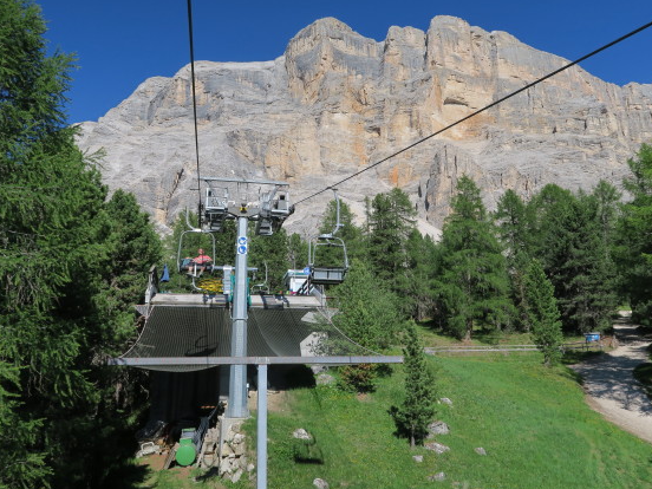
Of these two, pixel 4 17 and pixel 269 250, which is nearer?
pixel 4 17

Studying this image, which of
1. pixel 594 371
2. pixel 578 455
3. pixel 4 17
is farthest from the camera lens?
pixel 594 371

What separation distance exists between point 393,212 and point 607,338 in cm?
1883

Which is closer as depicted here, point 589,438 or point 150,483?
point 150,483

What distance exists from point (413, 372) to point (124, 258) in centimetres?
1356

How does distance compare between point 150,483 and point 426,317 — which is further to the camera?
point 426,317

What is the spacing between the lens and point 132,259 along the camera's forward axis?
21144 millimetres

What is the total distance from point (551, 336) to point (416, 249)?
62.4 ft

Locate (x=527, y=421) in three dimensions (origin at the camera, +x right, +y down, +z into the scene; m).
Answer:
(7.54, 6.60, 17.62)

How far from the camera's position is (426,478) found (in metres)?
13.4

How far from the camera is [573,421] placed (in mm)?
17768

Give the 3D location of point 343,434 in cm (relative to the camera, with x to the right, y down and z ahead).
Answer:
(57, 633, 1580)

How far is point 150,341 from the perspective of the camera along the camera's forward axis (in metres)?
15.2

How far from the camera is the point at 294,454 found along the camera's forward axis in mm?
12384

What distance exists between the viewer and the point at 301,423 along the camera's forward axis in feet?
48.9

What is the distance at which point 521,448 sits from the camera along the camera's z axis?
608 inches

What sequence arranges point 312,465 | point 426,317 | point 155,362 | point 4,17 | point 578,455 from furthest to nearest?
1. point 426,317
2. point 578,455
3. point 312,465
4. point 4,17
5. point 155,362

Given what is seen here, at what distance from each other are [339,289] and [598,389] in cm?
1308

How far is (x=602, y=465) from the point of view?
14.8 meters

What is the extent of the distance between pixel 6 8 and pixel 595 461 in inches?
748

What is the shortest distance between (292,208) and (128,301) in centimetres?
1005

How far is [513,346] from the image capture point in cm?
2983

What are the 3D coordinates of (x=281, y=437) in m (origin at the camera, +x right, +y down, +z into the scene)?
(-1.22, 5.31, 13.03)
